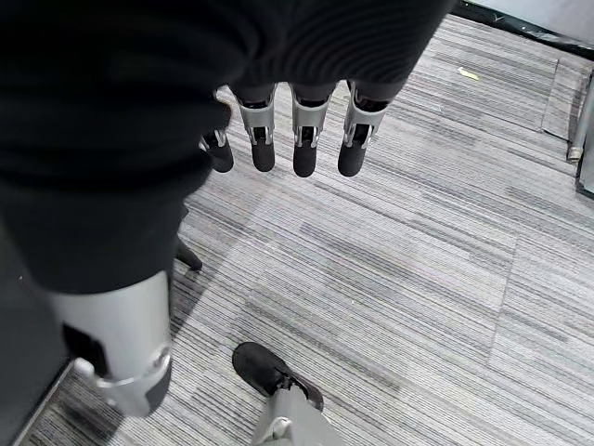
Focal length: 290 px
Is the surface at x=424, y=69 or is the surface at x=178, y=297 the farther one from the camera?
surface at x=424, y=69
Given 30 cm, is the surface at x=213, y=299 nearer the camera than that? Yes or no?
No
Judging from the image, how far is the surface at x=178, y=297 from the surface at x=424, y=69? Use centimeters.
88.9
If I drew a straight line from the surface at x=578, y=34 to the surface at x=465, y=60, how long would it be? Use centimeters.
34.5
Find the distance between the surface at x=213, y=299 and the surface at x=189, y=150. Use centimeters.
55.4
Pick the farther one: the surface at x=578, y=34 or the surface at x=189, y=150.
surface at x=578, y=34
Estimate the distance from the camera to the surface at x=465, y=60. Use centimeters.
83.8
